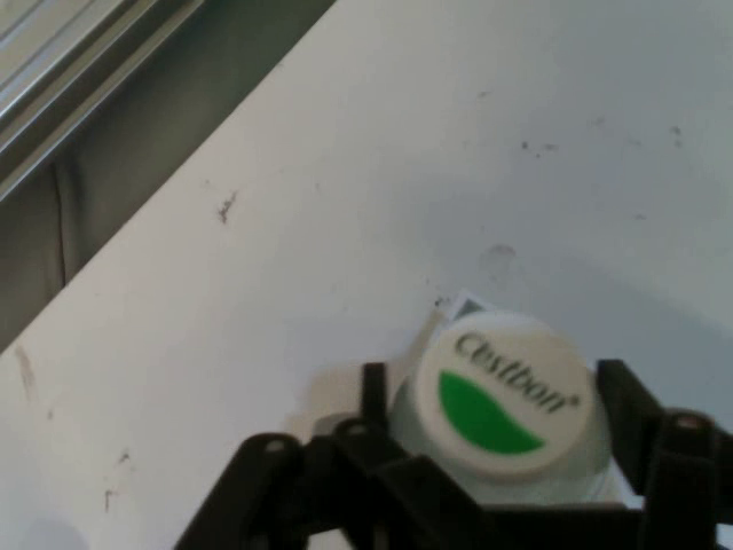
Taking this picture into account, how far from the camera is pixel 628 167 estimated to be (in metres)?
0.336

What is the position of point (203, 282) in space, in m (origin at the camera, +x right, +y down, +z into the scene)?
(-0.081, 0.004, 0.345)

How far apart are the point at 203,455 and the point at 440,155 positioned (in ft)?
0.606

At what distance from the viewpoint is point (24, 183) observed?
18.82 inches

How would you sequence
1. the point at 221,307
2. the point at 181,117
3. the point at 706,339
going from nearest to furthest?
the point at 706,339 < the point at 221,307 < the point at 181,117

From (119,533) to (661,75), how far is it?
1.105 feet

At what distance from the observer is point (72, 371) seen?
0.337 metres

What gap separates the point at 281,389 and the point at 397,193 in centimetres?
11.3

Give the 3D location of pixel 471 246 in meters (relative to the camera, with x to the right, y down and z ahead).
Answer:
(0.050, -0.013, 0.333)

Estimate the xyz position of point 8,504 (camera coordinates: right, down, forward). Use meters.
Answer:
(-0.164, 0.105, 0.319)

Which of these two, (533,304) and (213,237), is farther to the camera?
(213,237)

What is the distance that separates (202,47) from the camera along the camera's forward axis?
578mm

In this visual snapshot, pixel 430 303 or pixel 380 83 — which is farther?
pixel 380 83

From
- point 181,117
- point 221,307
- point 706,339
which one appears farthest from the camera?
point 181,117

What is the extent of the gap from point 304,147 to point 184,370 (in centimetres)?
13.0

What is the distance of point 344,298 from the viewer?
33.2 centimetres

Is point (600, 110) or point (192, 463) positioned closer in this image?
point (192, 463)

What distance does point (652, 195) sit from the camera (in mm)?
329

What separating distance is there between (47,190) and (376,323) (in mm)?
363

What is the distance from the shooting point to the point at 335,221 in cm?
34.7

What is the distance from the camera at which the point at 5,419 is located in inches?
13.13

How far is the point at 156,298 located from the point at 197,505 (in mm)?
102

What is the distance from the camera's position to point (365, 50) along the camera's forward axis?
38.2cm
